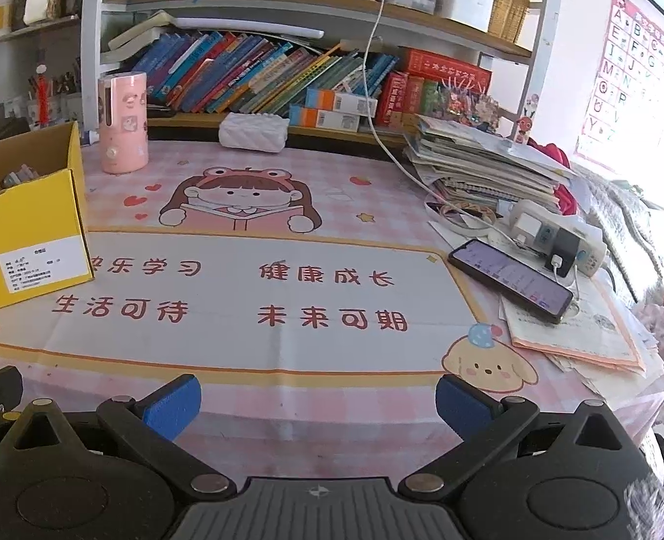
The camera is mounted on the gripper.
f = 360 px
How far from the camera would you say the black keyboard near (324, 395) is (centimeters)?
not in frame

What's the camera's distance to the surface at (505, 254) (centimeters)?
44.3

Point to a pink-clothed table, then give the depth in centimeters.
(354, 201), 53.0 cm

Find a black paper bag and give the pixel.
not found

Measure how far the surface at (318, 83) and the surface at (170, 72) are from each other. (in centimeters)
32.5

